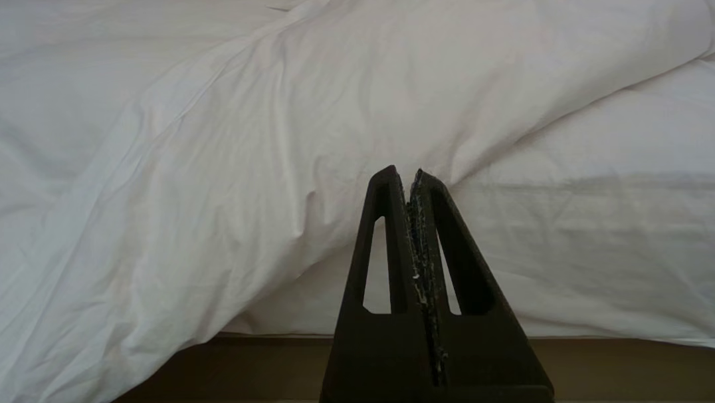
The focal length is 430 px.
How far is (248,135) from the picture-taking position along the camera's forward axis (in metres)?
0.394

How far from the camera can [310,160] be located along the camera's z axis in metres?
0.376

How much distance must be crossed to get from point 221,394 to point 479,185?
62.4 cm

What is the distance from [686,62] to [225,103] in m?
0.550

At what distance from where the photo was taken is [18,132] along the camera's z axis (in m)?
0.471

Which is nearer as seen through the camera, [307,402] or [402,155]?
[402,155]

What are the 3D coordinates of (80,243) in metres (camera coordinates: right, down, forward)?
(-0.253, 0.038, 0.403)

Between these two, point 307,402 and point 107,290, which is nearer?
point 107,290

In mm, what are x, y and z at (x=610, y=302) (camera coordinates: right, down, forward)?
(298, 119, 491)

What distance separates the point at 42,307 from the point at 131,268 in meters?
0.102

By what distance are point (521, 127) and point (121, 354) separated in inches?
16.21

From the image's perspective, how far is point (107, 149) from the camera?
0.429 metres

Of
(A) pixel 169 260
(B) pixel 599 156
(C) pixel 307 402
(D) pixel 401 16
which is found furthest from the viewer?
(C) pixel 307 402

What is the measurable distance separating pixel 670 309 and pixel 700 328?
7.7cm

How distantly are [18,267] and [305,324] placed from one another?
290 millimetres

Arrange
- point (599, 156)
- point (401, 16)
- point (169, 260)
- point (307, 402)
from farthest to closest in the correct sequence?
point (307, 402)
point (401, 16)
point (599, 156)
point (169, 260)

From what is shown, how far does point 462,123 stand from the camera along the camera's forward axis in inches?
15.41

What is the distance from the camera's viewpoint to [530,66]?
0.407 metres

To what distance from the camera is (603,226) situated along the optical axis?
429 mm

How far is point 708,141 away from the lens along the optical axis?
434 mm

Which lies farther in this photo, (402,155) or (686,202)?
(686,202)

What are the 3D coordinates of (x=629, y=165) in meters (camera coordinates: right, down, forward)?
(0.270, -0.036, 0.413)

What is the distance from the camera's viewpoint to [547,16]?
44.7 centimetres
